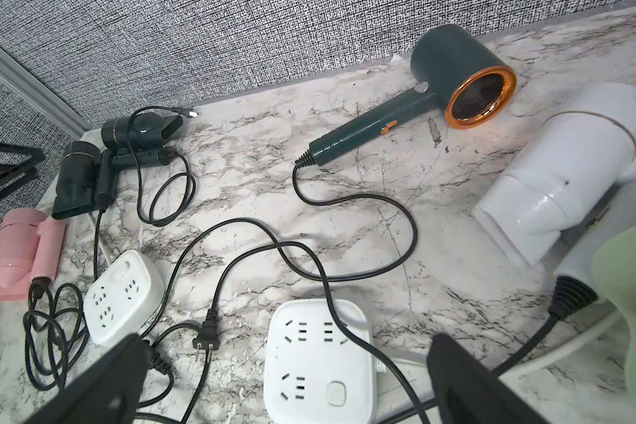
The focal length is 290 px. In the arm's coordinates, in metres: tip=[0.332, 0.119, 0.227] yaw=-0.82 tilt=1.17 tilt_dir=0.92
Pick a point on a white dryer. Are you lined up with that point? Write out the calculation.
White dryer: at (568, 160)
Going straight down, the gripper lands at: (376, 405)
Error right in the image ≈ 0.187 m
Error up in the image ≈ 0.148 m
Image right, in the arm's axes = (cos(yaw), sin(yaw)) = (cos(-0.82), sin(-0.82)) = (0.682, -0.731)
Image up, in the arm's axes = (-sin(yaw), cos(yaw)) = (0.731, 0.682)
Move = error right × image right + error up × image up = 0.187 × (0.682, -0.731) + 0.148 × (0.731, 0.682) = (0.236, -0.036) m
Target = tip + move = (0.332, 0.119) + (0.236, -0.036) = (0.568, 0.083) m
Length of the move = √(0.236² + (-0.036)²) = 0.239 m
Lined up (within 0.02 m)? 0.239 ≥ 0.02, so no
